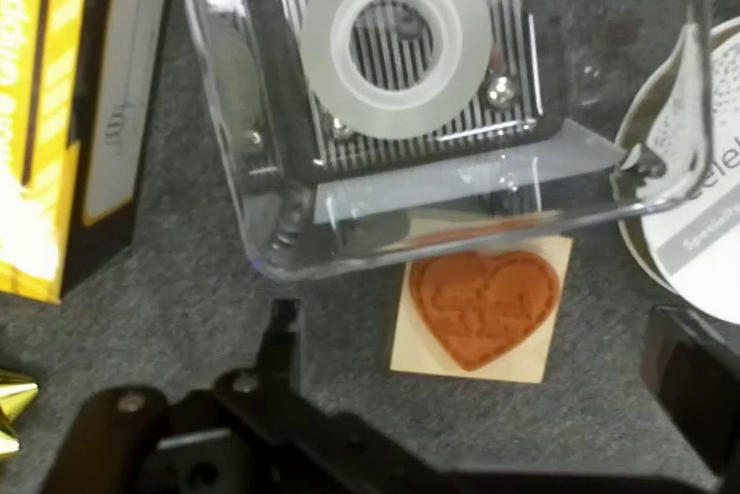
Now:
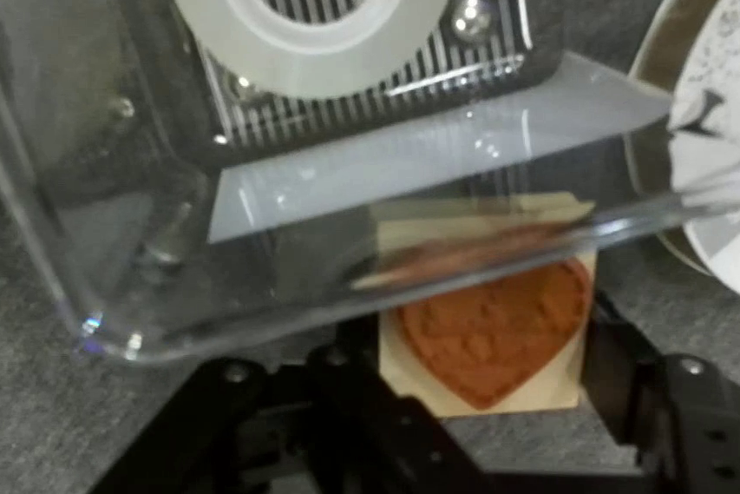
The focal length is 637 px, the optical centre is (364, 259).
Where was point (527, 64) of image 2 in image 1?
[538, 125]
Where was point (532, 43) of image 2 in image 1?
[543, 111]
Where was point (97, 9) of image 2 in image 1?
[246, 71]
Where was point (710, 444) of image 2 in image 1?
on the gripper
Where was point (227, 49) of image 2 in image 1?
[332, 102]
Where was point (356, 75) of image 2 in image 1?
[418, 125]
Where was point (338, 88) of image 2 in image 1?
[404, 133]
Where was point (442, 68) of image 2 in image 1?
[478, 124]
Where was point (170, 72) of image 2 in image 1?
[289, 115]
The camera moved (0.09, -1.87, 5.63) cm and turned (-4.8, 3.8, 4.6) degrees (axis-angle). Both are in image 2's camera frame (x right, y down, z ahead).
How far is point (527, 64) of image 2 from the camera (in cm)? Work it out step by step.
In image 1: (538, 125)
Lens distortion: small
Corrected for the turn = (538, 125) rotated by (4.8, -3.8, -4.6) degrees = (483, 59)
Disparity in x = 483 − 527 = -44 px
Pixels from centre = 483 − 364 = 119 px
Depth = (focal length × move right − pixels from centre × move ahead) ÷ disparity = (637 × 0.09 − 119 × 5.63) ÷ (-44) = (57.33 − 669.97) ÷ (-44) = -612.64 ÷ (-44) = 13.9 cm
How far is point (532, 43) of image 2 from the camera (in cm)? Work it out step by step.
In image 1: (543, 111)
Lens distortion: small
Corrected for the turn = (543, 111) rotated by (4.8, -3.8, -4.6) degrees = (487, 44)
Disparity in x = 487 − 532 = -45 px
Pixels from centre = 487 − 364 = 123 px
Depth = (focal length × move right − pixels from centre × move ahead) ÷ disparity = (637 × 0.09 − 123 × 5.63) ÷ (-45) = (57.33 − 692.49) ÷ (-45) = -635.16 ÷ (-45) = 14.1 cm
